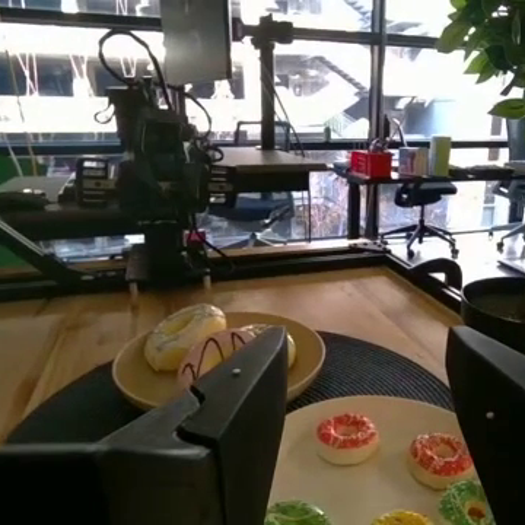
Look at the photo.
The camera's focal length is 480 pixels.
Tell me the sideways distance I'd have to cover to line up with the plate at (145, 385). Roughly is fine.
For the plate at (145, 385): 0.18 m to the left.

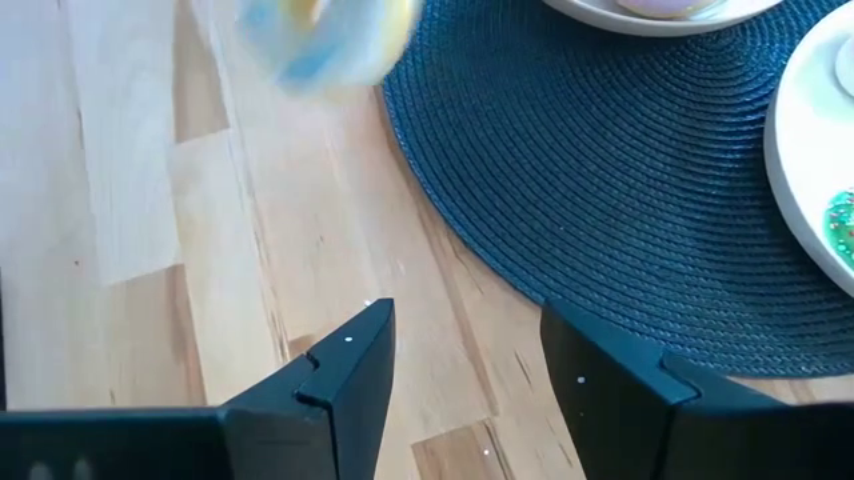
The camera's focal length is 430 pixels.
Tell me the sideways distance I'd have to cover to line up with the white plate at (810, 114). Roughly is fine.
For the white plate at (810, 114): 0.19 m to the right.

